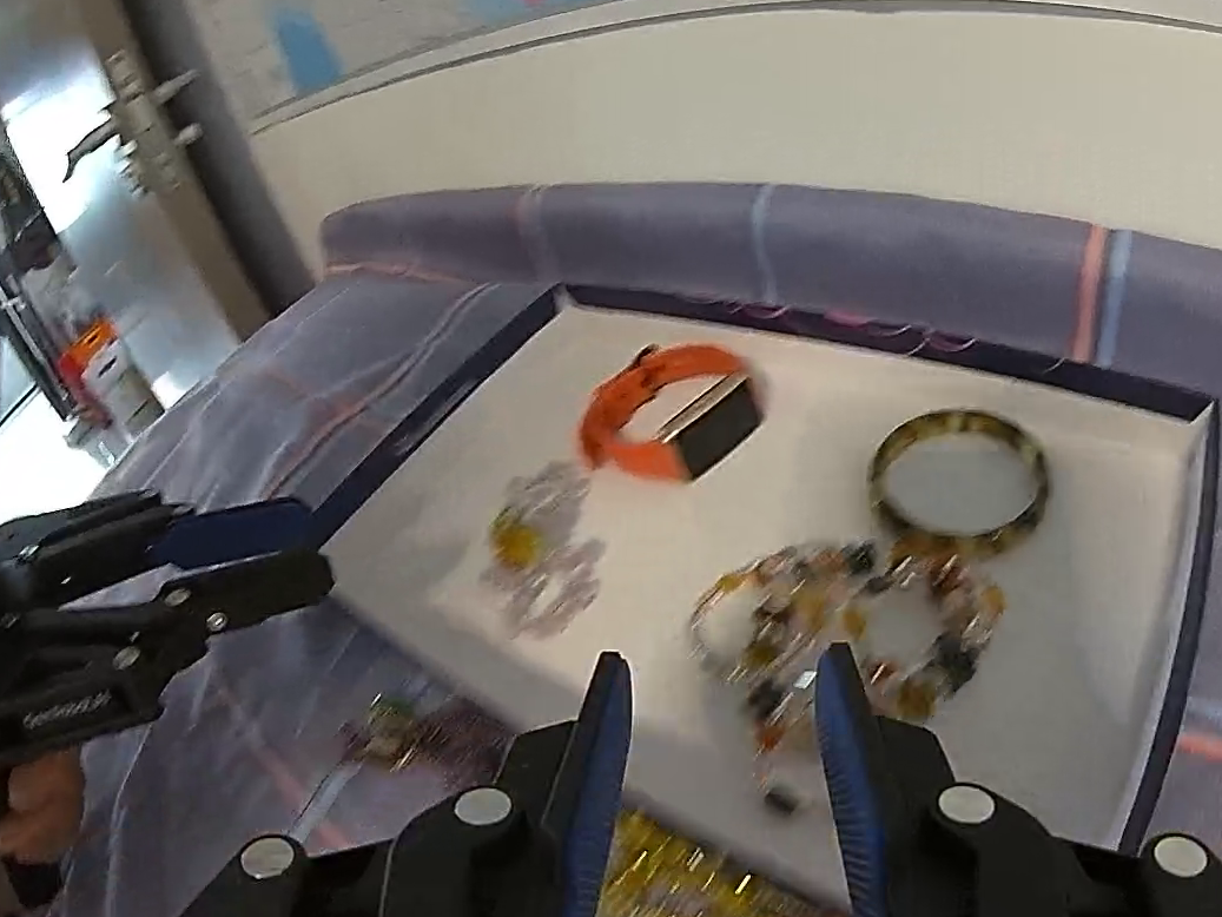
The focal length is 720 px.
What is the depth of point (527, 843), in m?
0.074
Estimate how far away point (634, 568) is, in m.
0.245
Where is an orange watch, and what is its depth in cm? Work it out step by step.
Position in the image: (725, 415)
Endpoints: (586, 412), (760, 412)
Span in the image = 760 − 586 = 174 px
True span ≈ 7.0 cm
Depth = focal length × true span / span in the image = 720 × 7.0 / 174 = 29.0 cm
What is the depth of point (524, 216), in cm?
42.9
